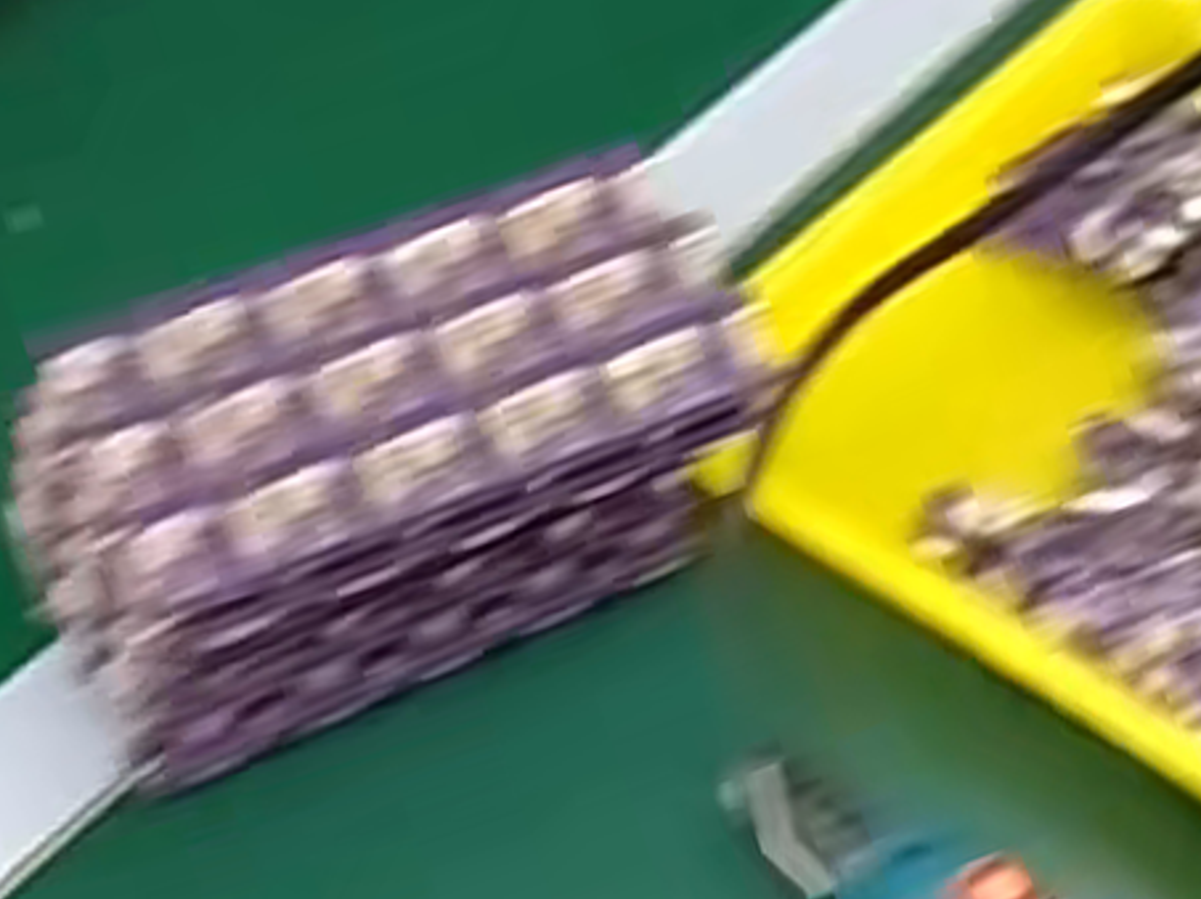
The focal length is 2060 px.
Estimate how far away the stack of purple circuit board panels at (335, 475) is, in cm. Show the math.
Edges: (31, 610), (731, 297)
True size ≈ 17.7 cm
Size in the image = sqrt((731 - 31)^2 + (610 - 297)^2) = 767 px
Depth = focal length * true size / size in the image = 2060 * 17.7 / 767 = 47.5 cm
